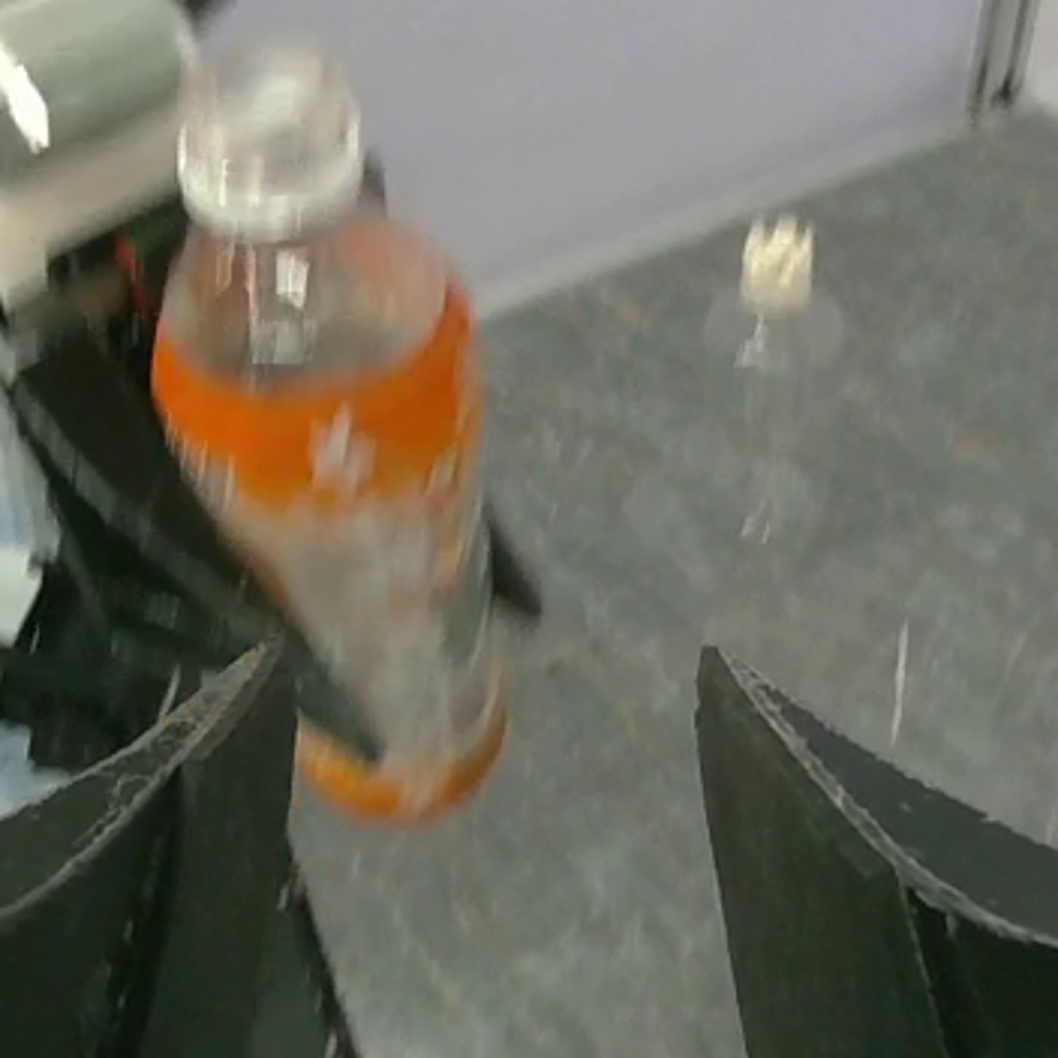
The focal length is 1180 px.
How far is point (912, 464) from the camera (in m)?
0.686
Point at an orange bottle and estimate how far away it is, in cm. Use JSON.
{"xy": [314, 374], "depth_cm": 20.7}
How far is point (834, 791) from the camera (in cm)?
9.6
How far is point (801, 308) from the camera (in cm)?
55.2
